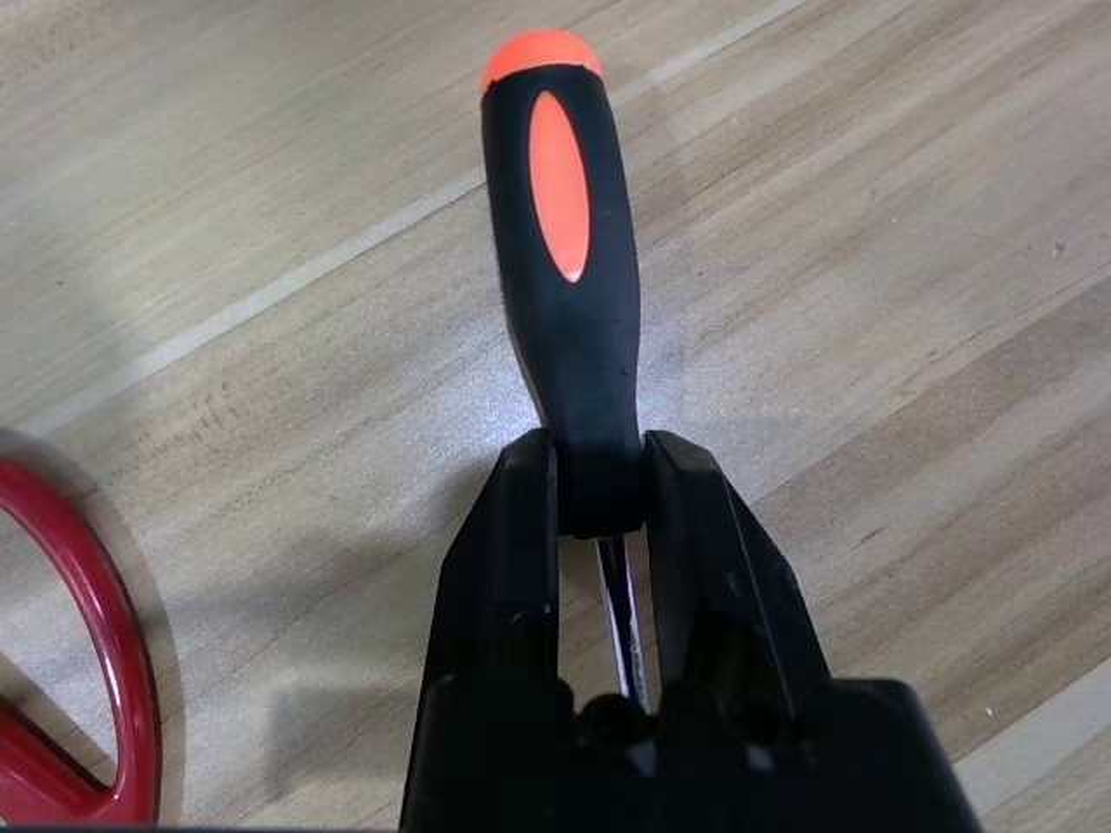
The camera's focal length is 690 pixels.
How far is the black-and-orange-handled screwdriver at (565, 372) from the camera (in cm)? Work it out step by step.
Actual span ≈ 1.8 cm
Opposite edges: (527, 378), (635, 362)
Span in pixels = √((635 - 527)² + (378 - 362)²) = 109 px
Distance from the camera = focal length × actual span / span in pixels = 690 × 1.8 / 109 = 11.4 cm
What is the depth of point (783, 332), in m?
0.13
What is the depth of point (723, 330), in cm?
12.6
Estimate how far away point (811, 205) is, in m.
0.13
